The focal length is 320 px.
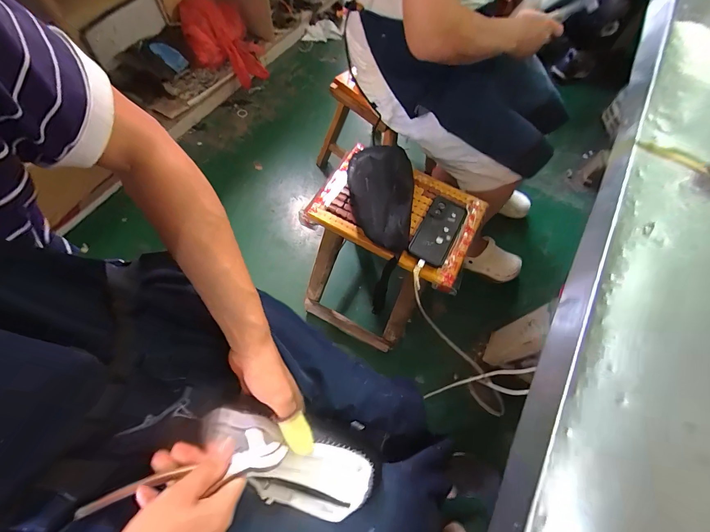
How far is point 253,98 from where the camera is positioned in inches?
57.33

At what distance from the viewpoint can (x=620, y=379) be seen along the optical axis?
0.35 m

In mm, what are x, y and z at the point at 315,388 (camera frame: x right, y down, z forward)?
(-57, 176, 457)

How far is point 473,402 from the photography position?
98.3cm

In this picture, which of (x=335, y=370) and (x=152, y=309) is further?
(x=335, y=370)

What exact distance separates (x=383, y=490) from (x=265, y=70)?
1627 mm

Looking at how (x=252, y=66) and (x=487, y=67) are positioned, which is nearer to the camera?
(x=487, y=67)

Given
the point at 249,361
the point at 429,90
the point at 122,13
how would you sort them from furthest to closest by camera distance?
the point at 122,13 > the point at 429,90 > the point at 249,361

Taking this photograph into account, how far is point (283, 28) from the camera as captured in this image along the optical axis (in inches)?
60.97

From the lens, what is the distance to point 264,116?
4.546 ft

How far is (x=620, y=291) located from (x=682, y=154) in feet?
0.97

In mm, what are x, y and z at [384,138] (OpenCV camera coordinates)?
(88, -377, 947)

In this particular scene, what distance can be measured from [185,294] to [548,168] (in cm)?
147.0

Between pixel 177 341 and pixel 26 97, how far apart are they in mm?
268

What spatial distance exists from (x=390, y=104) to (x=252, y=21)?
1.07 meters

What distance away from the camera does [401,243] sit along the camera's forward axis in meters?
0.67

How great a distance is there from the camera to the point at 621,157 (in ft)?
1.67

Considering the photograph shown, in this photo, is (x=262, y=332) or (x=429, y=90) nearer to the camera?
(x=262, y=332)

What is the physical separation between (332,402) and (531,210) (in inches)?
45.86

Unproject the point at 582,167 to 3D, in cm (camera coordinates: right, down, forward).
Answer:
(97.0, -41.7, 135.9)

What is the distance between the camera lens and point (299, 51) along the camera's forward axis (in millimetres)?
1579

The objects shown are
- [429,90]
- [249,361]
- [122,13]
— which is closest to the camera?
[249,361]

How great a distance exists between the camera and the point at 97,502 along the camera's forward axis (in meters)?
0.30
